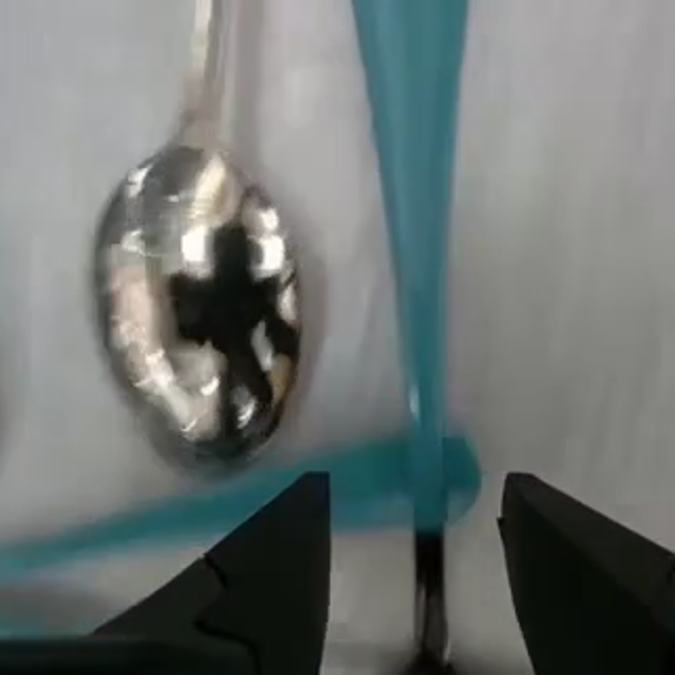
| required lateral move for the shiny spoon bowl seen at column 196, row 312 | left |
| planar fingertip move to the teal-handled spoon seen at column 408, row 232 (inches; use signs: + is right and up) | [-0.1, 1.6] |
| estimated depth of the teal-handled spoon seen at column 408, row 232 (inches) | 4.3 |
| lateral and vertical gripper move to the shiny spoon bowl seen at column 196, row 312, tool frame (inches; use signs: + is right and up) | [-1.4, 1.1] |
